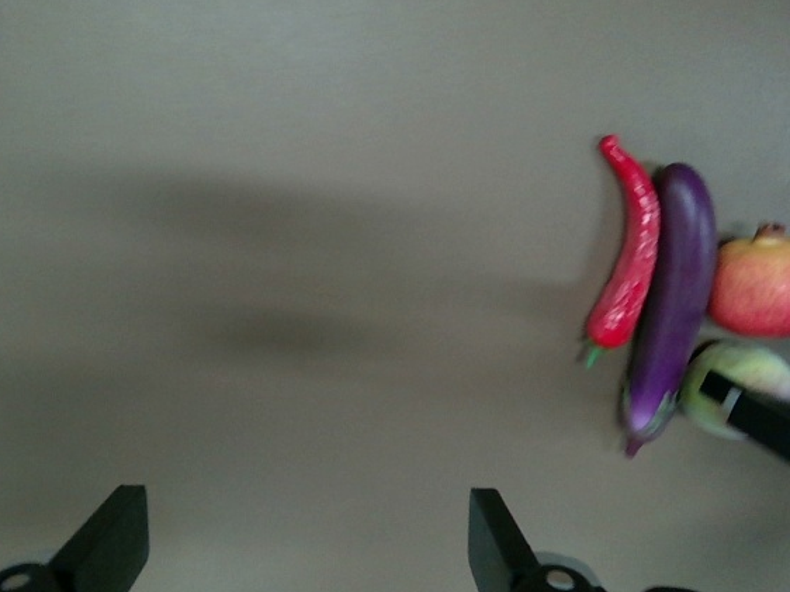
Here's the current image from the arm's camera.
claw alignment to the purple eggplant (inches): 10.2 right, 0.8 up
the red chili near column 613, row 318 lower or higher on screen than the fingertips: higher
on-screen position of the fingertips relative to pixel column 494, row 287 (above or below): below
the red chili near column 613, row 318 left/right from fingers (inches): 8.4 right
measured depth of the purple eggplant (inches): 16.2
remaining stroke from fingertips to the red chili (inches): 9.8
